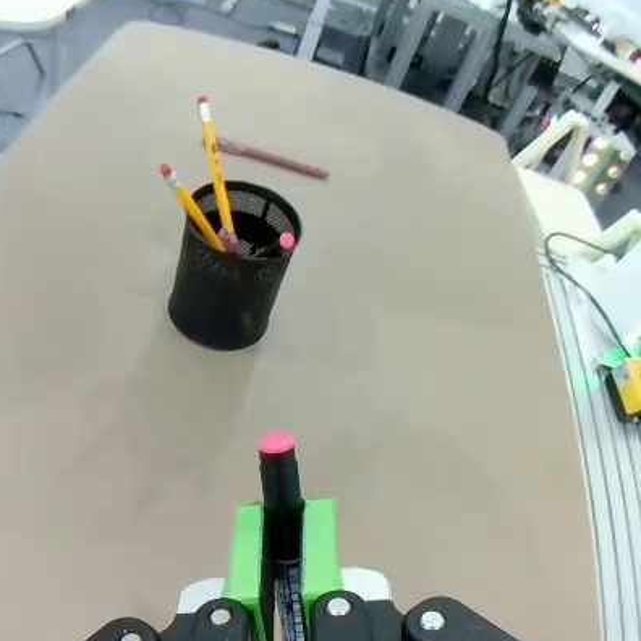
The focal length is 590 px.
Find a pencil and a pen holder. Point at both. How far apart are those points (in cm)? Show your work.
Pencil: pixel (199, 217), depth ~ 38.4 cm
Pen holder: pixel (224, 290), depth ~ 40.1 cm
Gap in the image plane ~ 5.0 cm
Depth gap = 40.1 - 38.4 = 1.7 cm
Straight-line distance = sqrt(gap in the image plane**2 + depth gap**2) = sqrt(5.0**2 + 1.7**2) = 5.3 cm
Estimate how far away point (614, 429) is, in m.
0.731
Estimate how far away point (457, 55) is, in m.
2.483
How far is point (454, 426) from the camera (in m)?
0.474
